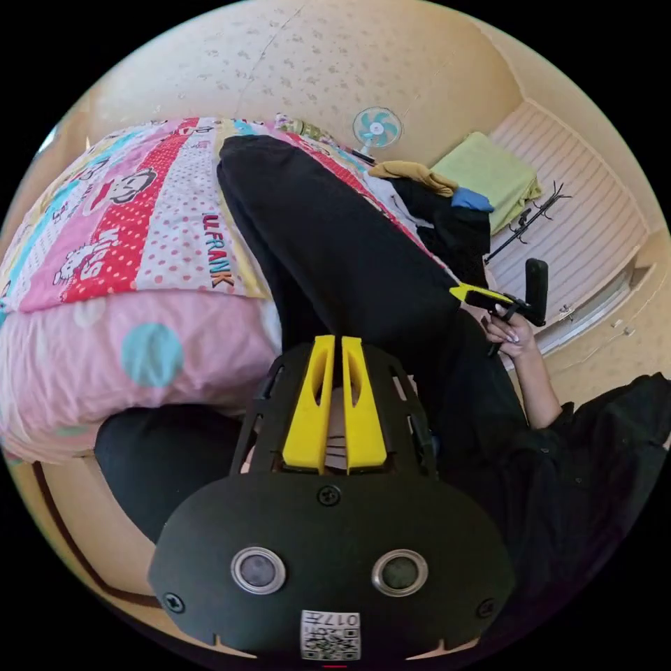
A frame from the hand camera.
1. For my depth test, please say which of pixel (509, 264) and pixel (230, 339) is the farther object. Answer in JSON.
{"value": "pixel (509, 264)"}
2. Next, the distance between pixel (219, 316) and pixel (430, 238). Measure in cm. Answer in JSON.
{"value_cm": 72.9}
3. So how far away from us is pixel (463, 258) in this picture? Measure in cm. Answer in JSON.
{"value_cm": 63.4}
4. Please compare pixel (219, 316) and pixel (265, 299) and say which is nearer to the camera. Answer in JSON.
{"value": "pixel (219, 316)"}
